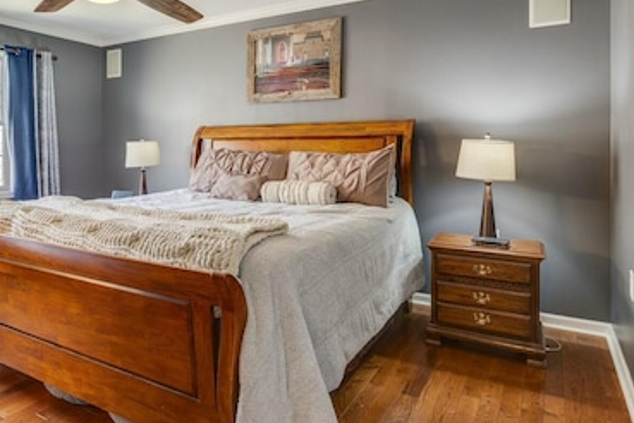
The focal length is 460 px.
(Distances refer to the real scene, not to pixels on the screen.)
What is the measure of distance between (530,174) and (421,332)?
1268 millimetres

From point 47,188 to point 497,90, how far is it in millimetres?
4147

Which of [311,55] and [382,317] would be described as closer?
[382,317]

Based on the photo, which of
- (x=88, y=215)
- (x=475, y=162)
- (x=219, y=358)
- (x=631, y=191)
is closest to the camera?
(x=219, y=358)

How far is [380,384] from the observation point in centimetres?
254

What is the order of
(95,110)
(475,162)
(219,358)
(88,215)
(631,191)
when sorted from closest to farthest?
1. (219,358)
2. (88,215)
3. (631,191)
4. (475,162)
5. (95,110)

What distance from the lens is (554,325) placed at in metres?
3.39

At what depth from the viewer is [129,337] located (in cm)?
171

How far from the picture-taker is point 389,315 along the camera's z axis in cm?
273

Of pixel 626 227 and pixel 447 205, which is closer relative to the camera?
pixel 626 227

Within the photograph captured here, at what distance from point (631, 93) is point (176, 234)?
7.13 ft

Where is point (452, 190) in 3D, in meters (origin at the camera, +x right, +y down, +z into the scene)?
(0.95, -0.18, 3.49)

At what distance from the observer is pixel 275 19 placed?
13.0ft

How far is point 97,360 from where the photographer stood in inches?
71.4

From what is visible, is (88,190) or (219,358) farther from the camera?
(88,190)

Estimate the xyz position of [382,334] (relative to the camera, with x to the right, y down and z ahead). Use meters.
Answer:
(0.38, 0.74, 3.09)

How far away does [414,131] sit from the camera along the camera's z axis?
3555mm

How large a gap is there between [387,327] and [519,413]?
98 cm

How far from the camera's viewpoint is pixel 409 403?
237cm

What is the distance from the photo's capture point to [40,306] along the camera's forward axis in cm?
192

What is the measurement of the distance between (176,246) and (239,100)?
9.48 ft

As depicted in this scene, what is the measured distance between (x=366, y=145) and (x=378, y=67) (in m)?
0.64

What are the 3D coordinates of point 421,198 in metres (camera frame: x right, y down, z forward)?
(0.75, -0.12, 3.59)
